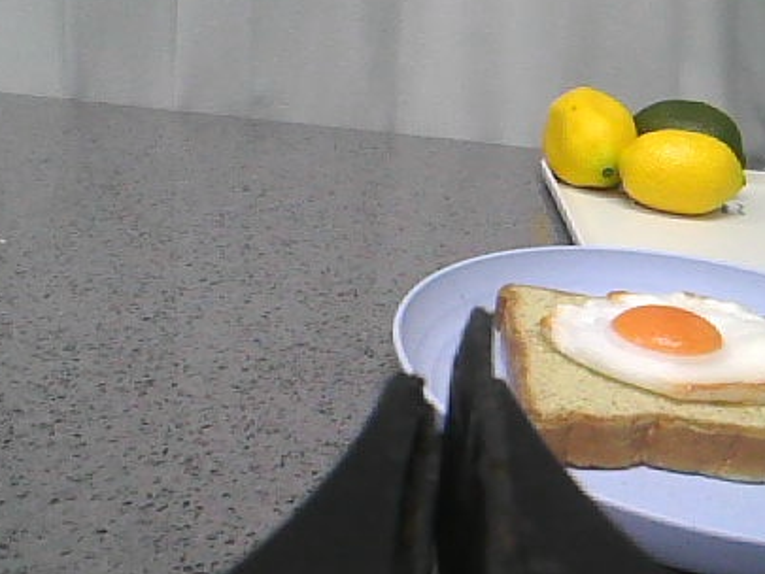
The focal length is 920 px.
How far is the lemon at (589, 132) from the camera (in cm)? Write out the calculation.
Real size ≈ 7.0 cm
Edges: (572, 184), (602, 93)
Apparent size = √((602 - 572)² + (184 - 93)²) = 96 px
Depth = focal length × real size / apparent size = 920 × 7.0 / 96 = 67.1 cm
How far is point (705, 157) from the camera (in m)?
0.600
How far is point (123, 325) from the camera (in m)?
0.387
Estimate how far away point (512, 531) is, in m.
0.081
